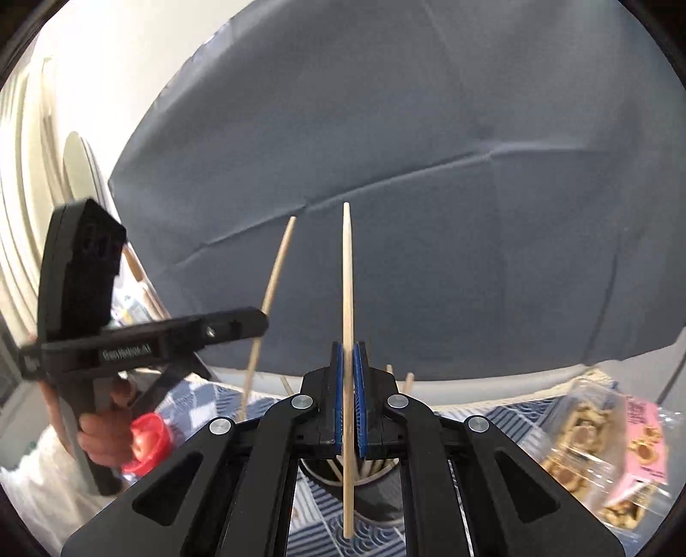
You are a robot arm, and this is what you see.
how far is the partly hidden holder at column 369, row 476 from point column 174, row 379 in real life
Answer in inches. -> approximately 27.9 in
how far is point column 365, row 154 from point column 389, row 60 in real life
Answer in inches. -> approximately 4.2 in
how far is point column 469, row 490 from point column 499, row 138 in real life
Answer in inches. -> approximately 10.3 in
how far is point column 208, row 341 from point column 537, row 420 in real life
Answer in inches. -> approximately 15.3 in
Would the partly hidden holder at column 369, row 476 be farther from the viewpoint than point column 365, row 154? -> no
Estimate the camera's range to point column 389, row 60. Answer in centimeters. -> approximately 18.3 cm
